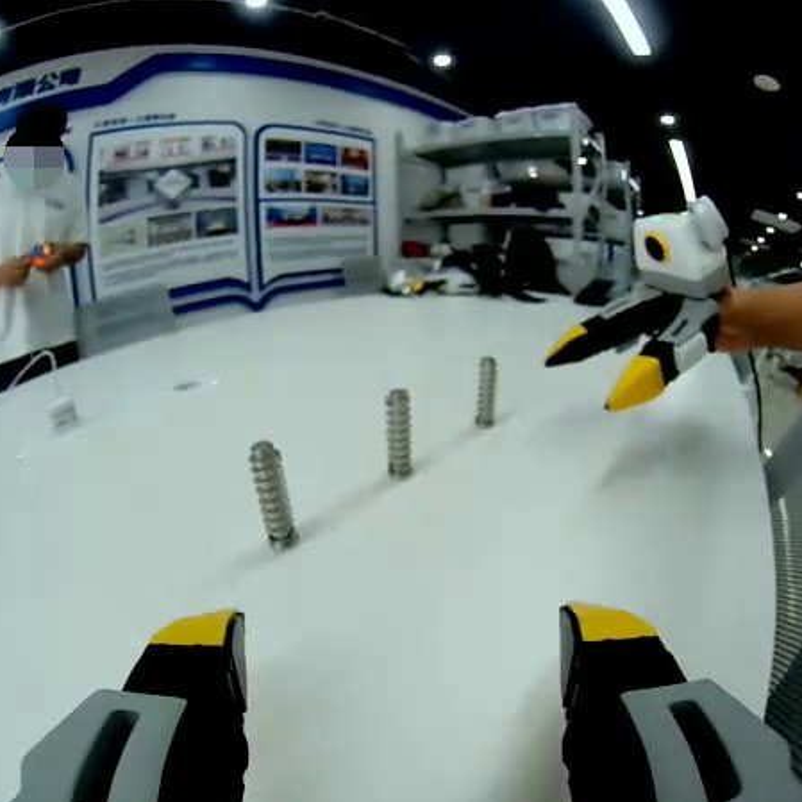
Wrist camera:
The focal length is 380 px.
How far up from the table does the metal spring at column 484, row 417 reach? 54 mm.
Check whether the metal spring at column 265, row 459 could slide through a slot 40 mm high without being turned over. No.
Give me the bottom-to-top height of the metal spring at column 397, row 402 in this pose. 56 mm.
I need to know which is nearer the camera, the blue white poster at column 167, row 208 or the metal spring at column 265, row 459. The metal spring.
